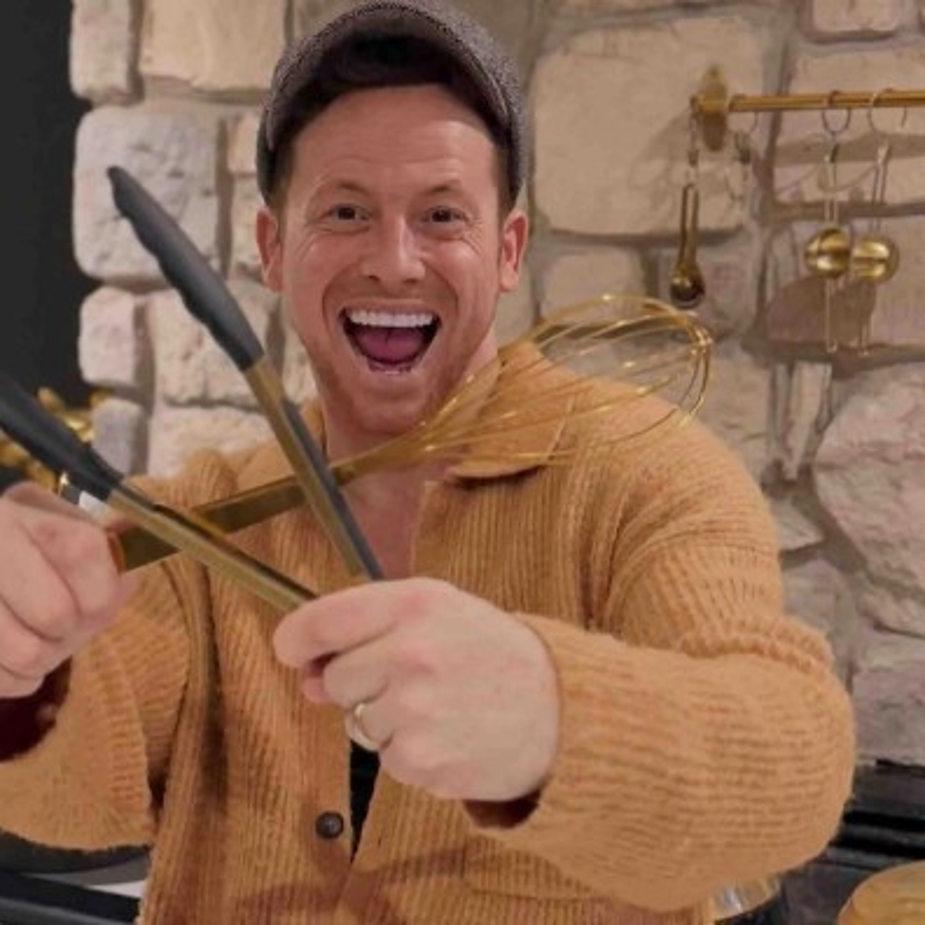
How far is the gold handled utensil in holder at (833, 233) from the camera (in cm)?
139.3
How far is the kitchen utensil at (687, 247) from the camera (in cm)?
143.3
